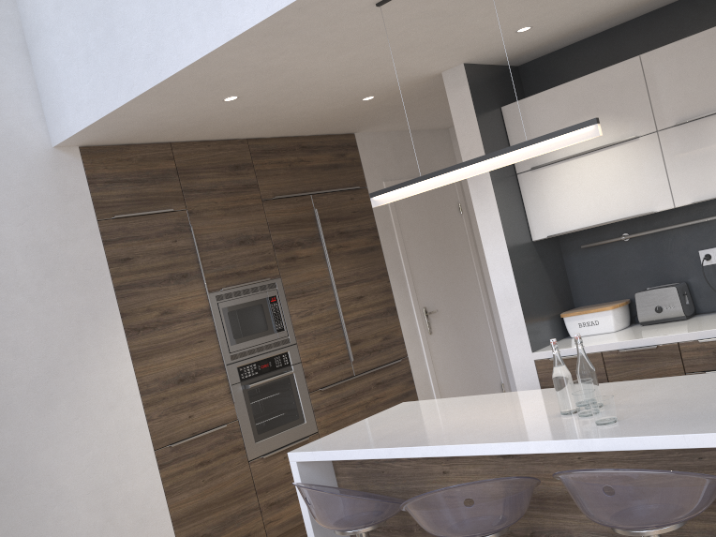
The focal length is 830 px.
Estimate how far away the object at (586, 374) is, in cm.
276.8
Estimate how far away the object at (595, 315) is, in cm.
481.8
